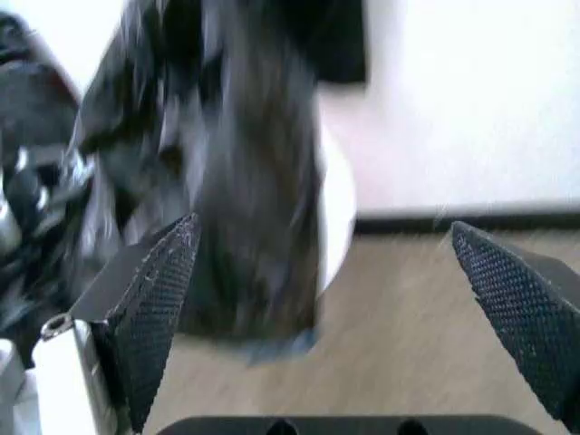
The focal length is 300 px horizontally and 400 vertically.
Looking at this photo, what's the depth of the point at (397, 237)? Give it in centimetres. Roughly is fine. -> approx. 65 centimetres
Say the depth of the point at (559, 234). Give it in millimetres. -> approx. 528 millimetres
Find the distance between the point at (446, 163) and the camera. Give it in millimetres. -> approx. 520 millimetres
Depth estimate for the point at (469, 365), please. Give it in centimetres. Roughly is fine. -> approx. 48 centimetres
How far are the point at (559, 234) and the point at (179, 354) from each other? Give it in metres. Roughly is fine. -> approx. 0.79 metres
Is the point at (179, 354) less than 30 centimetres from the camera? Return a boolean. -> false
